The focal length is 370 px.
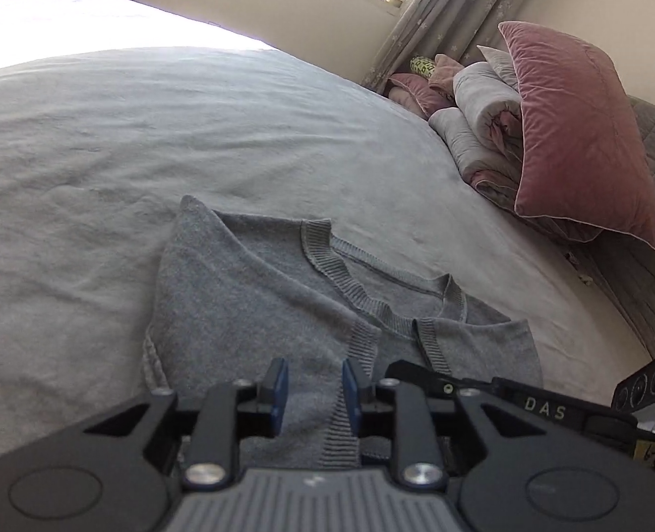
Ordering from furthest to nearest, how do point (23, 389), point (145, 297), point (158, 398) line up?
point (145, 297) > point (23, 389) > point (158, 398)

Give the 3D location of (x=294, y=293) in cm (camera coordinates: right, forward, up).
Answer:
(-2.2, 24.0, -1.8)

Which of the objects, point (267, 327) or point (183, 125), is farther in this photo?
point (183, 125)

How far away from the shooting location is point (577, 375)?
40.0 cm

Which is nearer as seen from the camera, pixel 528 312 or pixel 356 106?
pixel 528 312

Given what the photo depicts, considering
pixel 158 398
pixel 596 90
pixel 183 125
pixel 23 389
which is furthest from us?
pixel 596 90

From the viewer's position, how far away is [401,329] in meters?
0.283

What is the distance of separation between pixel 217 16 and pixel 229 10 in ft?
0.273

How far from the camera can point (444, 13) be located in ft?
5.769

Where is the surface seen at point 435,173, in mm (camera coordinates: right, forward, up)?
(226, 735, 193)

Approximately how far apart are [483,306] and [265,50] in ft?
3.392

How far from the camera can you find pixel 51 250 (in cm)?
17.8

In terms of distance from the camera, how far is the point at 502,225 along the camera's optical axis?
71.9cm

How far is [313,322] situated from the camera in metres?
0.233

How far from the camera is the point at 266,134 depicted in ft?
1.506

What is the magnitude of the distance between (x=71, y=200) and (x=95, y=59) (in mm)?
375

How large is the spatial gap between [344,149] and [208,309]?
42.8 cm

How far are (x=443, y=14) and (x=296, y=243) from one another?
2209 millimetres

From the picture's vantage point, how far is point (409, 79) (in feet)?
5.961

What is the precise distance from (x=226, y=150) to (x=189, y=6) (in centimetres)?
211.7

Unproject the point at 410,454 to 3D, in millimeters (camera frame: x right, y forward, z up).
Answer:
(17, 65, -37)

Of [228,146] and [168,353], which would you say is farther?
[228,146]

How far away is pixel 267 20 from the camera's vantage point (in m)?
1.851
